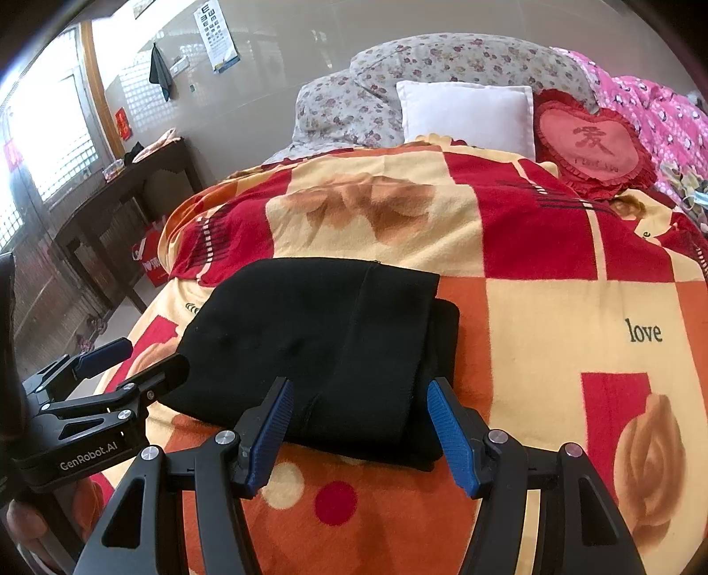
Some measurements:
Query: Which is nearer to the camera, would you say: pixel (373, 489) or the patterned blanket at (553, 319)? (Use 'unknown' if it's out of view.)
Result: Pixel (373, 489).
Query: Range to pixel (515, 168)? Report lengths in centimeters.
Result: 35cm.
Query: At what distance from the camera does the black pants at (328, 345) appear? Report lengths in centimeters. (Use 'unknown' if it's out of view.)
Result: 18cm.
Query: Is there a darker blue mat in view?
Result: No.
Query: need distance pixel (217, 371) to pixel (379, 92)
Report lengths in centimeters.
Result: 91cm.
